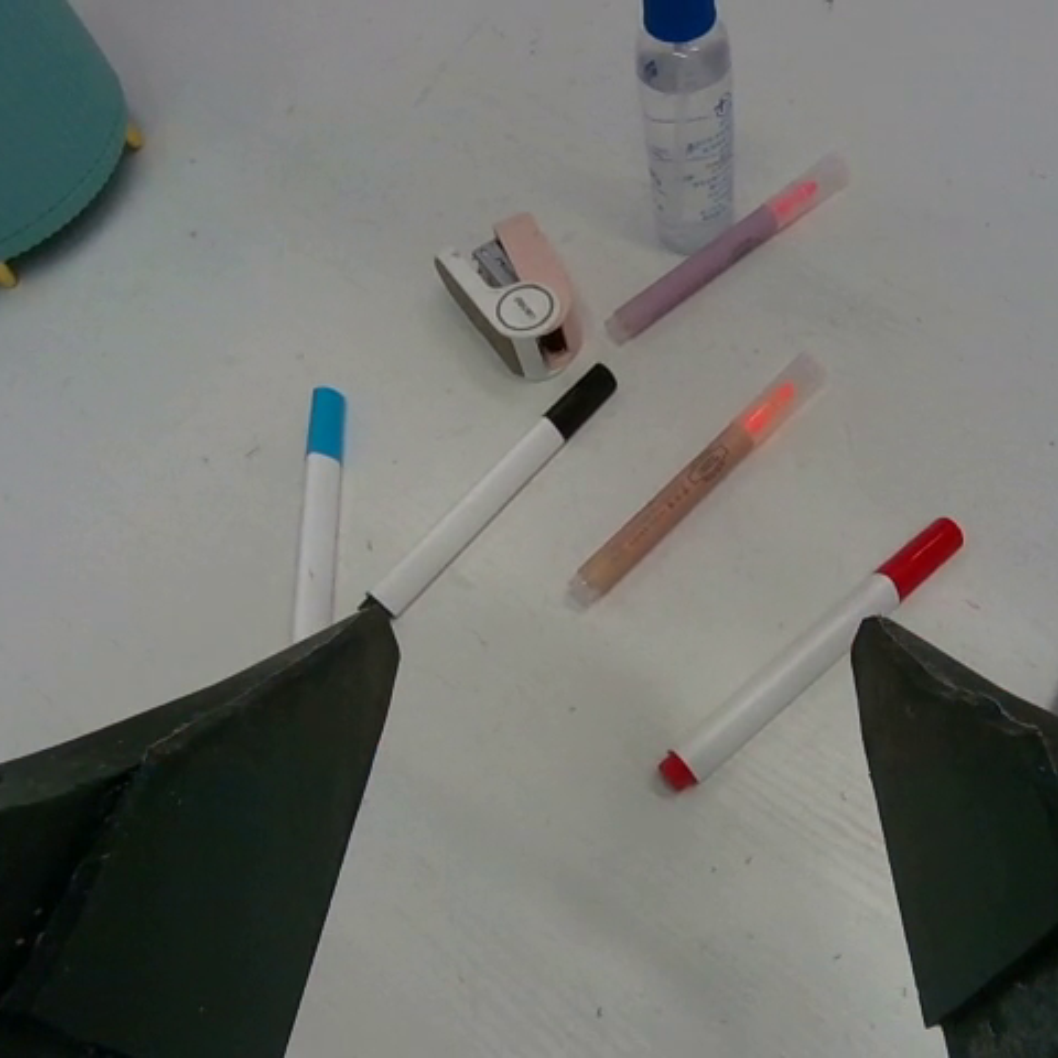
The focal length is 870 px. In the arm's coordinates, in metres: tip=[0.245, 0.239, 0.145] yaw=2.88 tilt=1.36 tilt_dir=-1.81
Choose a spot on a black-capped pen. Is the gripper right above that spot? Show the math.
Black-capped pen: at (481, 512)
Going straight down, the gripper lands at: (680, 783)
Offset right in the image ≈ -0.069 m
Offset up in the image ≈ 0.093 m
Image right, in the arm's axes = (cos(yaw), sin(yaw)) = (cos(2.88), sin(2.88)) = (-0.966, 0.259)
Image up, in the arm's axes = (-sin(yaw), cos(yaw)) = (-0.259, -0.966)
Move = offset right × image right + offset up × image up = -0.069 × (-0.966, 0.259) + 0.093 × (-0.259, -0.966) = (0.043, -0.108) m
New position = tip + move = (0.245, 0.239) + (0.043, -0.108) = (0.288, 0.131) m
Distance to move = √(0.043² + (-0.108)²) = 0.116 m
Lined up (within 0.02 m)? 0.116 ≥ 0.02, so no
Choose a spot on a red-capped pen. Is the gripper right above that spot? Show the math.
Red-capped pen: at (807, 655)
Going straight down, the gripper lands at: (680, 783)
Offset right in the image ≈ 0.039 m
Offset up in the image ≈ 0.038 m
Image right, in the arm's axes = (cos(yaw), sin(yaw)) = (cos(2.88), sin(2.88)) = (-0.966, 0.259)
Image up, in the arm's axes = (-sin(yaw), cos(yaw)) = (-0.259, -0.966)
Move = offset right × image right + offset up × image up = 0.039 × (-0.966, 0.259) + 0.038 × (-0.259, -0.966) = (-0.048, -0.027) m
New position = tip + move = (0.245, 0.239) + (-0.048, -0.027) = (0.197, 0.212) m
Distance to move = √((-0.048)² + (-0.027)²) = 0.055 m
Lined up (within 0.02 m)? 0.055 ≥ 0.02, so no
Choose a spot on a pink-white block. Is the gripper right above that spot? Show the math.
Pink-white block: at (512, 294)
Going straight down, the gripper lands at: (680, 783)
Offset right in the image ≈ -0.058 m
Offset up in the image ≈ 0.170 m
Image right, in the arm's axes = (cos(yaw), sin(yaw)) = (cos(2.88), sin(2.88)) = (-0.966, 0.259)
Image up, in the arm's axes = (-sin(yaw), cos(yaw)) = (-0.259, -0.966)
Move = offset right × image right + offset up × image up = -0.058 × (-0.966, 0.259) + 0.170 × (-0.259, -0.966) = (0.012, -0.179) m
New position = tip + move = (0.245, 0.239) + (0.012, -0.179) = (0.257, 0.060) m
Distance to move = √(0.012² + (-0.179)²) = 0.179 m
Lined up (within 0.02 m)? 0.179 ≥ 0.02, so no
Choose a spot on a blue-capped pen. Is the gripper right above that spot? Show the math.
Blue-capped pen: at (320, 508)
Going straight down, the gripper lands at: (680, 783)
Offset right in the image ≈ -0.128 m
Offset up in the image ≈ 0.097 m
Image right, in the arm's axes = (cos(yaw), sin(yaw)) = (cos(2.88), sin(2.88)) = (-0.966, 0.259)
Image up, in the arm's axes = (-sin(yaw), cos(yaw)) = (-0.259, -0.966)
Move = offset right × image right + offset up × image up = -0.128 × (-0.966, 0.259) + 0.097 × (-0.259, -0.966) = (0.099, -0.127) m
New position = tip + move = (0.245, 0.239) + (0.099, -0.127) = (0.344, 0.112) m
Distance to move = √(0.099² + (-0.127)²) = 0.161 m
Lined up (within 0.02 m)? 0.161 ≥ 0.02, so no
